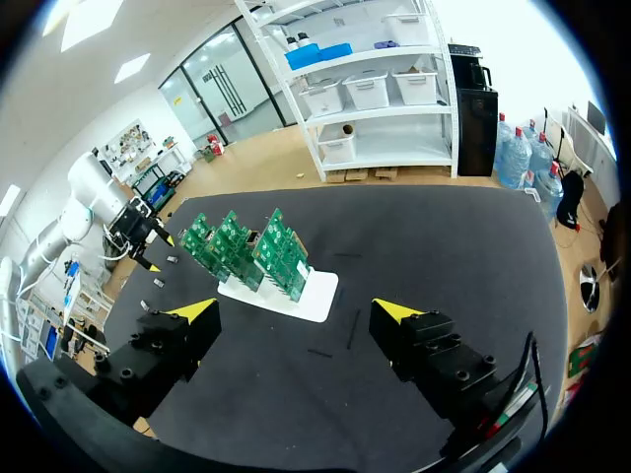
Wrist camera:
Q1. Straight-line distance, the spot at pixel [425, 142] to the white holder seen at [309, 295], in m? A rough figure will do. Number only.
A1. 1.70

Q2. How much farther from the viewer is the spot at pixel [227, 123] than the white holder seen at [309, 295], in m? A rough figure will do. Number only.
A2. 3.27

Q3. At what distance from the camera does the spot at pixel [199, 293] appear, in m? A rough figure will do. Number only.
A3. 0.40

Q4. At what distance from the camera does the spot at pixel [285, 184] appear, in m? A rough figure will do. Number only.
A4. 2.01

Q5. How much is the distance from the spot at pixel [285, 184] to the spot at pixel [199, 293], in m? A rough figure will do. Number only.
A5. 1.71

